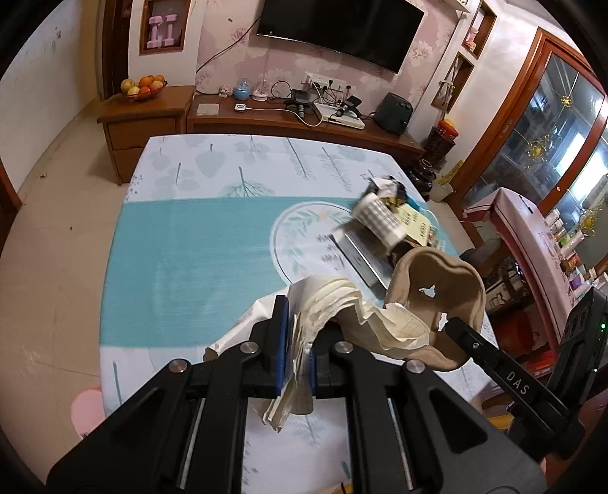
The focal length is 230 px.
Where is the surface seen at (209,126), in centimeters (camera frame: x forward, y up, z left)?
(116.8, 65.2, 51.1)

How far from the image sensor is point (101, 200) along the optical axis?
1010mm

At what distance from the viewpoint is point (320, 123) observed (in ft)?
4.543

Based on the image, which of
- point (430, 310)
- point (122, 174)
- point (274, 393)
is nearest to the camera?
point (274, 393)

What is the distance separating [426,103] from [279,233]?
2.236 metres

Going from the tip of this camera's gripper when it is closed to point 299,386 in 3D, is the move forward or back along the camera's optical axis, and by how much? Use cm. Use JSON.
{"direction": "back", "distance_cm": 5.6}

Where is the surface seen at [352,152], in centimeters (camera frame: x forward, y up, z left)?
(58.1, 23.1, -14.3)

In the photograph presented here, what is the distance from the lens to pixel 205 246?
299 millimetres

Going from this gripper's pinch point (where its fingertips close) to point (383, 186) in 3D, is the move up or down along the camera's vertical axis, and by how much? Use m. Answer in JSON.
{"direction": "up", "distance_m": 0.130}

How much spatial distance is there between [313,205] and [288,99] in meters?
1.348

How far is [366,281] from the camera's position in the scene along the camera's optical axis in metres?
0.335

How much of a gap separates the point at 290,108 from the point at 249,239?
4.537ft

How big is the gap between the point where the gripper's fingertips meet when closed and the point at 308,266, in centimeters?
19.5

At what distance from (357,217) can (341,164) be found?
216 millimetres

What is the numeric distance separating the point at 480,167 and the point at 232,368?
2.505 m

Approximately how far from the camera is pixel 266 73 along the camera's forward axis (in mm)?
1320

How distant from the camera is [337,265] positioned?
0.340m

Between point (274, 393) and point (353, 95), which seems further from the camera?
point (353, 95)

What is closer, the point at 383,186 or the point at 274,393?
the point at 274,393

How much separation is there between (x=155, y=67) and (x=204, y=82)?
0.382 metres

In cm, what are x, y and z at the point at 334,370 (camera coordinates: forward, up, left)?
(6.7, -4.3, -1.2)

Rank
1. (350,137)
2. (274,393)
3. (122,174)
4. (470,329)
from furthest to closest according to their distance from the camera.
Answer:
(350,137)
(122,174)
(470,329)
(274,393)

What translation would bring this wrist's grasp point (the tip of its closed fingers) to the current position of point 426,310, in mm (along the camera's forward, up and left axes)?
(38, -24, -107)

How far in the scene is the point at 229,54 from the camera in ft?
3.722

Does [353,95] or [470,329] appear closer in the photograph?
[470,329]

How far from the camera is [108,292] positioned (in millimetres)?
214

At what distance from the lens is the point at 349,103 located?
4.754 ft
